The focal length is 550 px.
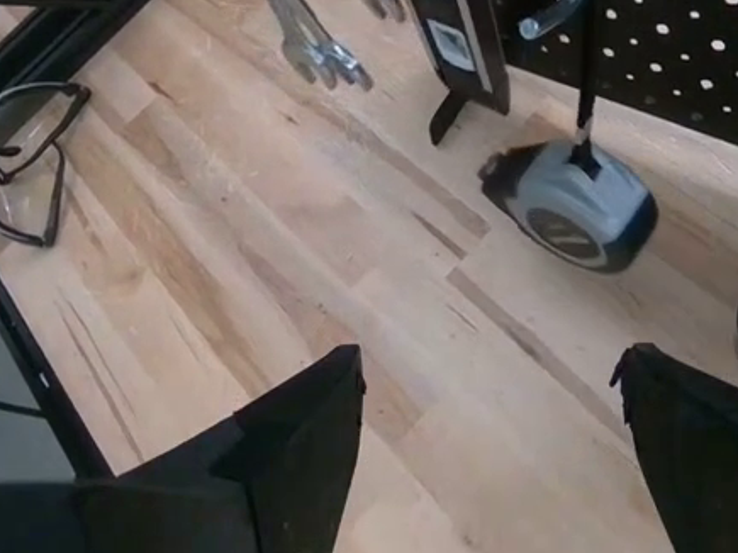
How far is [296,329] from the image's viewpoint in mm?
357

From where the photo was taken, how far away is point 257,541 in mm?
62

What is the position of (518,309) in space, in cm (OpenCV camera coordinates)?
(8.5, 1.9, 30.6)

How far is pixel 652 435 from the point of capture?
3.38 inches

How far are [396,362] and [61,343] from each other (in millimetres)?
257

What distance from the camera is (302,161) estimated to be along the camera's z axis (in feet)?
1.306

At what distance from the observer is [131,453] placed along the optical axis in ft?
1.228

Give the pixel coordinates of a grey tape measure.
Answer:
[572, 212]

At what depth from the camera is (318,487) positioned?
80mm

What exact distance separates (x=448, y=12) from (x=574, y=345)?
179 millimetres

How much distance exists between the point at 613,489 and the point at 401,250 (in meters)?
0.180

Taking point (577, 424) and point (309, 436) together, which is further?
point (577, 424)

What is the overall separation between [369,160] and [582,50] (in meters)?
0.153

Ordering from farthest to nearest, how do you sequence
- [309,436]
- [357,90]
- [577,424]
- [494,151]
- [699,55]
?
[357,90] → [494,151] → [577,424] → [699,55] → [309,436]

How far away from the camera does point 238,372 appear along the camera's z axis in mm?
363

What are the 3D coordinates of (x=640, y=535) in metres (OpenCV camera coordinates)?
(0.130, 0.125, 0.249)

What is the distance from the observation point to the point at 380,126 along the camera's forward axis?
0.382 metres

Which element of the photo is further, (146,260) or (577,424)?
(146,260)
